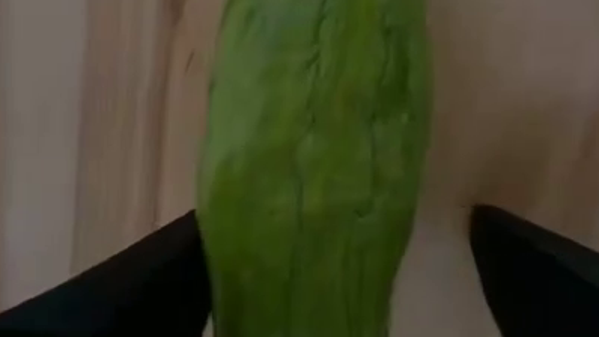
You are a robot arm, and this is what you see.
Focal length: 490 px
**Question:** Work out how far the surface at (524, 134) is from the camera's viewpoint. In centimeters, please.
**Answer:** 10 cm

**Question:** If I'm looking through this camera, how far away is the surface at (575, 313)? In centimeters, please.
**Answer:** 7 cm

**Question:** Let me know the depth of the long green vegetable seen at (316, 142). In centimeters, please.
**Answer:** 8 cm

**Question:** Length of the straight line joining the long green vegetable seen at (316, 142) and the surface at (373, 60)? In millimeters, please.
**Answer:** 15 mm

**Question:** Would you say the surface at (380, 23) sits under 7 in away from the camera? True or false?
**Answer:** True

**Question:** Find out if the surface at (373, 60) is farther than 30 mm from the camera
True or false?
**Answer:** True

